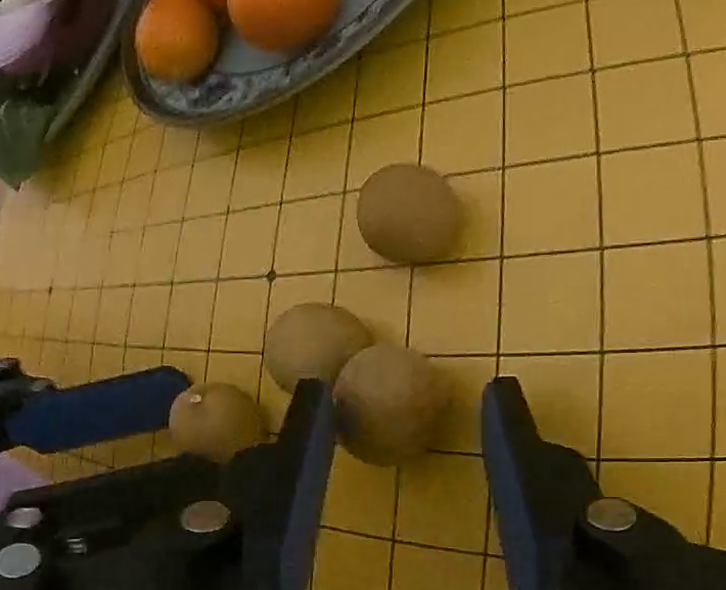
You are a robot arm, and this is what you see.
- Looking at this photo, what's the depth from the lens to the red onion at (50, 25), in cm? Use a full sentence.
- The camera sees the red onion at (50, 25) at a depth of 25.0 centimeters.
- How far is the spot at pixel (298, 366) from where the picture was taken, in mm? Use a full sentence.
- The depth of the spot at pixel (298, 366) is 145 millimeters.
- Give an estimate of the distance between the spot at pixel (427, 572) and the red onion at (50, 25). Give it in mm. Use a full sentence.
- distance from the spot at pixel (427, 572) to the red onion at (50, 25) is roughly 273 millimeters
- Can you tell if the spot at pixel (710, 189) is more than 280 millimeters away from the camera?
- no
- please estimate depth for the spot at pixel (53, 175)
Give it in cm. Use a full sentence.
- The depth of the spot at pixel (53, 175) is 29.4 centimeters.
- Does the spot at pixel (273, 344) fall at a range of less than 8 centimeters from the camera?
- no
